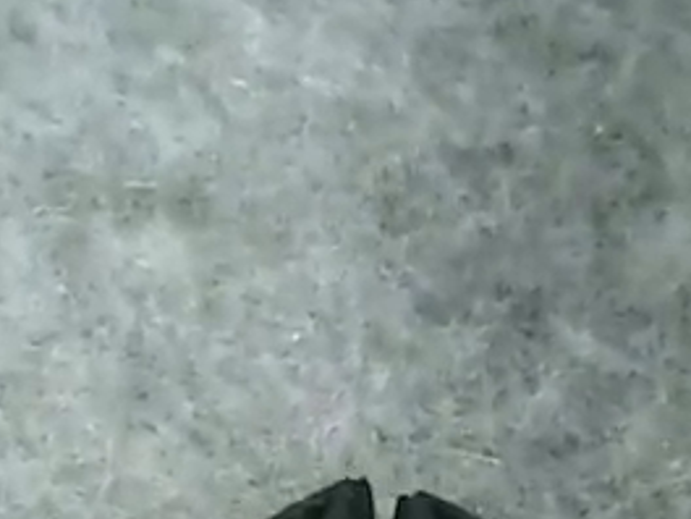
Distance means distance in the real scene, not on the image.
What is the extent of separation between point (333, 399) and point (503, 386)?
0.074ft

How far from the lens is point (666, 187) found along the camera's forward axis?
0.15 metres

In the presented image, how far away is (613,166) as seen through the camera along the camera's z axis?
14.8cm

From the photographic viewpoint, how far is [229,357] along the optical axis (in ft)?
0.52

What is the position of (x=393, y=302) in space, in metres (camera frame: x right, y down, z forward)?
(0.006, 0.006, 0.154)

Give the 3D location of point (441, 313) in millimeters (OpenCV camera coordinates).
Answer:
(12, 7, 153)

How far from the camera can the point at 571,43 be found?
14.8cm

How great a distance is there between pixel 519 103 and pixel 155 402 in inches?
2.43

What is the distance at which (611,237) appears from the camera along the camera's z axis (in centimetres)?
14.9

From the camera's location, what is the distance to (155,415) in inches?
6.27

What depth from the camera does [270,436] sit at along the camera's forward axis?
158mm

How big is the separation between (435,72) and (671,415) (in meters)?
0.05

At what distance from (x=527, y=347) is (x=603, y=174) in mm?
24

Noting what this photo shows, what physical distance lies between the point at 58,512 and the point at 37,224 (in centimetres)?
3.9

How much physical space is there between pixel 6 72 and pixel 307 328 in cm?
4.9

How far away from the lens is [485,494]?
0.508 ft

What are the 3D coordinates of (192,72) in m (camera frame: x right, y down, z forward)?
(-0.019, -0.023, 0.154)

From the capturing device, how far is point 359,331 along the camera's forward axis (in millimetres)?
155
